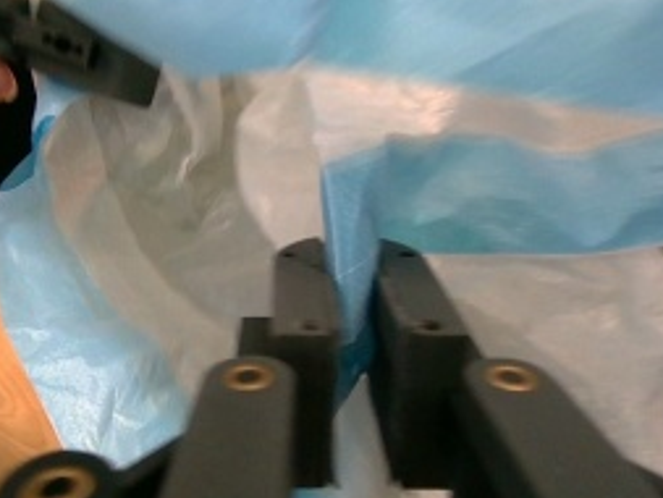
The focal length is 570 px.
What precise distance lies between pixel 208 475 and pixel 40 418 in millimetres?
359

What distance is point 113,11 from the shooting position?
0.521 feet

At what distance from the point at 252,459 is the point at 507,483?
24 mm

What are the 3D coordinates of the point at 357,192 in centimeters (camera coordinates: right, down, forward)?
(0.4, -0.9, 9.4)

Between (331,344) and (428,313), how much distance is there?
0.050 feet

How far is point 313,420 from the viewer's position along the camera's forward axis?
3.01 inches

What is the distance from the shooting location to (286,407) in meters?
0.061

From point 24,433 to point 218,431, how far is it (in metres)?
0.353

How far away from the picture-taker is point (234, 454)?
5.3cm

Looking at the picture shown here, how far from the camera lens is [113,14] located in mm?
159

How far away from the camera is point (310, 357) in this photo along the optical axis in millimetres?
75

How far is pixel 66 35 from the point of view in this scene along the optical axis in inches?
6.61

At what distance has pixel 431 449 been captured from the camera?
7.7 centimetres

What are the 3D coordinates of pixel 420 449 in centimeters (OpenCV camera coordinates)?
(1.2, 2.7, 7.7)

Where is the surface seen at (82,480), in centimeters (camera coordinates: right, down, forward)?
(-2.4, 2.3, 5.4)

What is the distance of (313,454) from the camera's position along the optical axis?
3.06 inches

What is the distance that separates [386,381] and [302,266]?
0.083 feet
